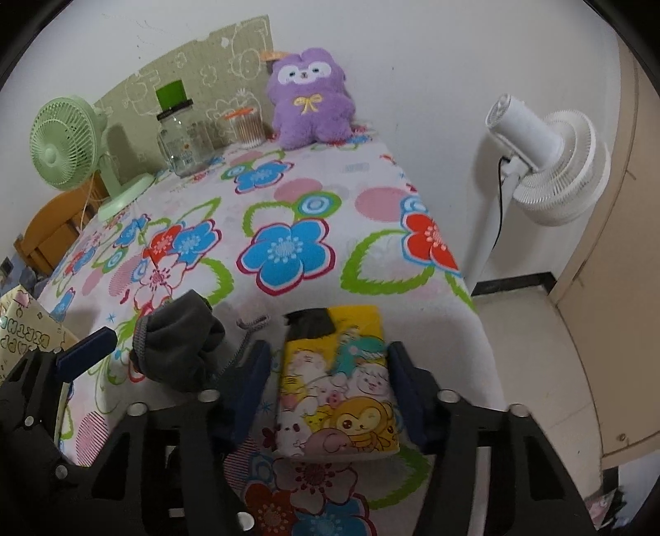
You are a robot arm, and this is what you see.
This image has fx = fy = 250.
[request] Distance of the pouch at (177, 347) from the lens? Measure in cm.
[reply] Depth: 11.1 centimetres.
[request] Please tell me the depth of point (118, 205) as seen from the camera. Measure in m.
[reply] The camera is 0.387 metres from point (118, 205).
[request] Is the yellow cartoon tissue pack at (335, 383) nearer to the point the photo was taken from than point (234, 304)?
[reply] yes
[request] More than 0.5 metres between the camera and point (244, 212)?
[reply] no
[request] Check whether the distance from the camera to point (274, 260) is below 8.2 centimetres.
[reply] no
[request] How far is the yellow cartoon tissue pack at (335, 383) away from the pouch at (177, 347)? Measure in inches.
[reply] ~3.2 inches
